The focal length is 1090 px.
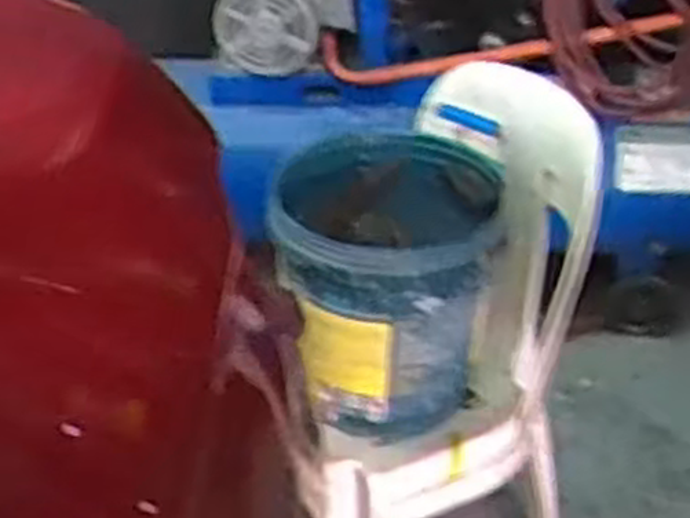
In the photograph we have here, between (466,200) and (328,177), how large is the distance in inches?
8.67

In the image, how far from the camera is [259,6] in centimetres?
225.5

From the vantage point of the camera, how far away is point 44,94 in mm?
1005

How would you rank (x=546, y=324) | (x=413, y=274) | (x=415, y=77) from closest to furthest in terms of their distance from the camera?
(x=413, y=274), (x=546, y=324), (x=415, y=77)

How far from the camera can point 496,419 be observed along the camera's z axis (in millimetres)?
1575

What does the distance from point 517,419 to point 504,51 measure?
3.359 feet

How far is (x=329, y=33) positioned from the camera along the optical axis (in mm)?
2310

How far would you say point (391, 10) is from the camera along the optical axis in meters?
2.218

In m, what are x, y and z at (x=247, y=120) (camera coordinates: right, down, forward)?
(-0.210, -0.298, 2.345)

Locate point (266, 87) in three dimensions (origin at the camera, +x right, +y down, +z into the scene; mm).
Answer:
(-167, -366, 2327)

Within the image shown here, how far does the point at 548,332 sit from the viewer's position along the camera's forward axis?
1539mm

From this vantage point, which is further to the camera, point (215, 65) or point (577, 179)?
point (215, 65)

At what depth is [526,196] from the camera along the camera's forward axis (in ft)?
5.367

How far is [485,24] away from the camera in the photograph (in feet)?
7.967

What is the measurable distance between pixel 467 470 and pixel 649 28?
122.4cm

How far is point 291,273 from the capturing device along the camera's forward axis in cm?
141.2

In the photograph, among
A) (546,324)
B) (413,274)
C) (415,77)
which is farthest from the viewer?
(415,77)

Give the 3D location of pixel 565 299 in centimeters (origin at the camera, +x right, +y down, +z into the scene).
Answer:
(29.5, 5.4, 148.5)

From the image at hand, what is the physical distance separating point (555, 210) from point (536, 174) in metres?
0.064

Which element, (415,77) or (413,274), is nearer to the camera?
(413,274)

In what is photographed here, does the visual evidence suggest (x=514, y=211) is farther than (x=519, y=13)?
No

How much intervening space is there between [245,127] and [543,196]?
0.914 m

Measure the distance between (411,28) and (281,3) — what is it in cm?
27.5
